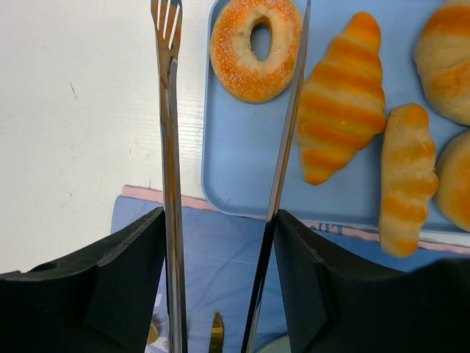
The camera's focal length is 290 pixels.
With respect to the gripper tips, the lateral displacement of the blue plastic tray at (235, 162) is 8 mm to the right.
